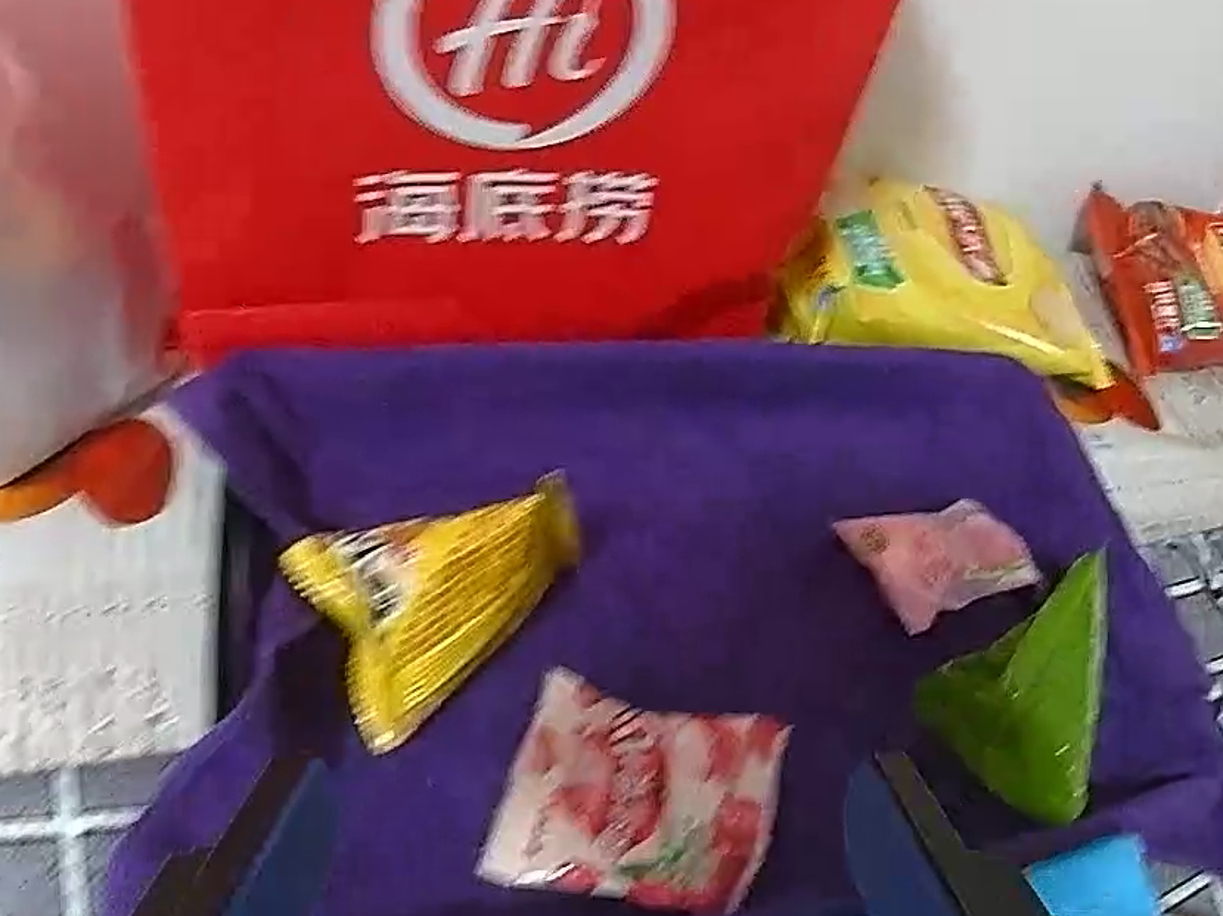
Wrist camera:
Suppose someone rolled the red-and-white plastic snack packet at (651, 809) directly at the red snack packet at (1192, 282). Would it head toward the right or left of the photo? Right.
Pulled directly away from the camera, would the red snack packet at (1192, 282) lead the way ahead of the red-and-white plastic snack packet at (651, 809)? Yes.
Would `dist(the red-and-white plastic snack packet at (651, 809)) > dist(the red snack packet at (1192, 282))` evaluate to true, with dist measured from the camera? No.
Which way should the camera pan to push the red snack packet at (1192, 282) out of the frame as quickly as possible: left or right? Left.
